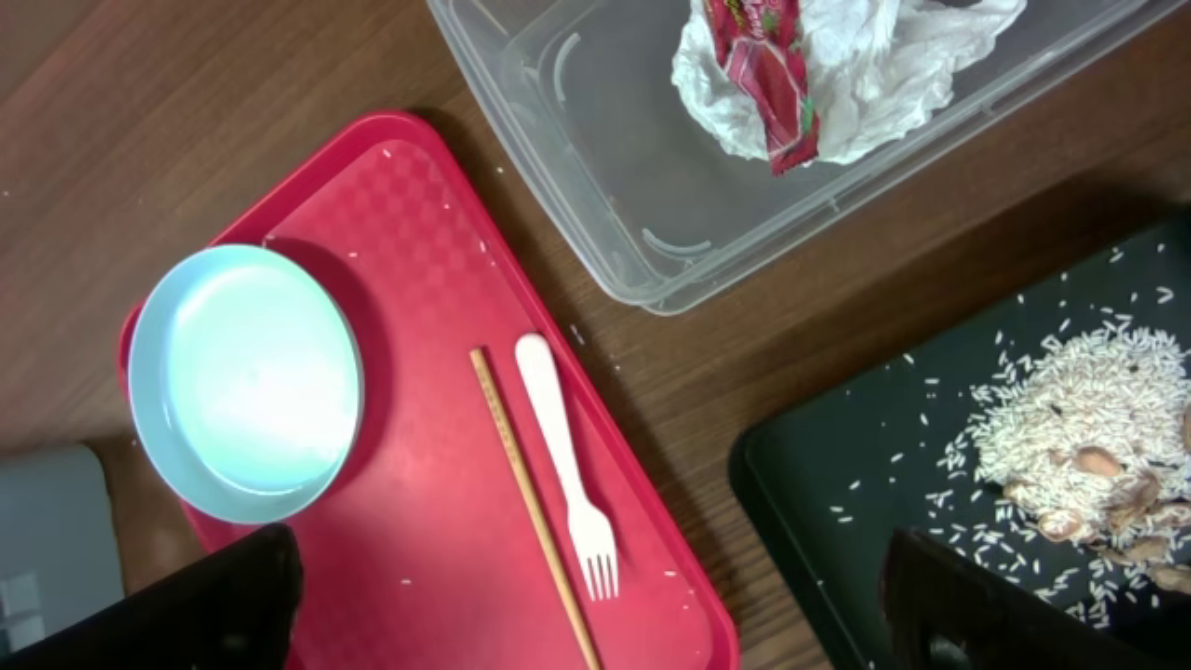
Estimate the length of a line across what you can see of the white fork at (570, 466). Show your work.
Real span ≈ 16.4 cm
Opposite edges: (530, 333), (611, 597)
Span in pixels = √((611 − 530)² + (597 − 333)²) = 276 px
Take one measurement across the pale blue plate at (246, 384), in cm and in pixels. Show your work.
Real span ≈ 18.5 cm
Opposite edges: (245, 246), (245, 522)
Span in pixels = 522 − 246 = 276 px
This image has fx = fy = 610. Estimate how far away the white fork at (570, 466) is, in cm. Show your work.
Distance from the camera = focal length × real span / span in pixels = 610 × 16.4 / 276 = 36.2 cm
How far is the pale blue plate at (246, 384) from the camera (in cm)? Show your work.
Distance from the camera = focal length × real span / span in pixels = 610 × 18.5 / 276 = 40.9 cm
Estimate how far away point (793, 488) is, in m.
0.336
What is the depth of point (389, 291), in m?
0.390
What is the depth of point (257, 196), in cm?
41.5
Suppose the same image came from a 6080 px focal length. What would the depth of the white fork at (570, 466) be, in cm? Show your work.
Distance from the camera = focal length × real span / span in pixels = 6080 × 16.4 / 276 = 361.3 cm
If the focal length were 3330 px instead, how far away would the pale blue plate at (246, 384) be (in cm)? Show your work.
Distance from the camera = focal length × real span / span in pixels = 3330 × 18.5 / 276 = 223.2 cm
